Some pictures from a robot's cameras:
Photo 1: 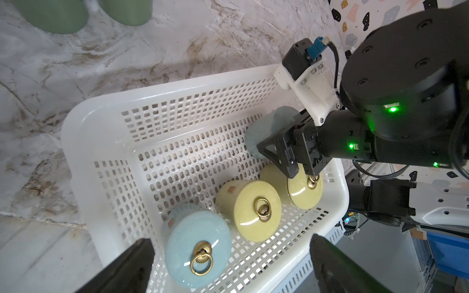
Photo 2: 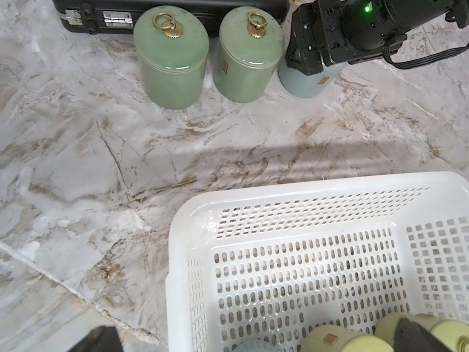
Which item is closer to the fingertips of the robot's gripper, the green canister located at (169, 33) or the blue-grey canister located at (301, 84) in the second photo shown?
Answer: green canister
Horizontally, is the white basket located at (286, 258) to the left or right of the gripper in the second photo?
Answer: right
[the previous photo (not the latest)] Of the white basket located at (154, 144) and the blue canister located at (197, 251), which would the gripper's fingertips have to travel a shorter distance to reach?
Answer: blue canister
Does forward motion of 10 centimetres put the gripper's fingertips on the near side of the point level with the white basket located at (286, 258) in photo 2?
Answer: yes
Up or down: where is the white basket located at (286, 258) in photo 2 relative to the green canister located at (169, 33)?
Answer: down
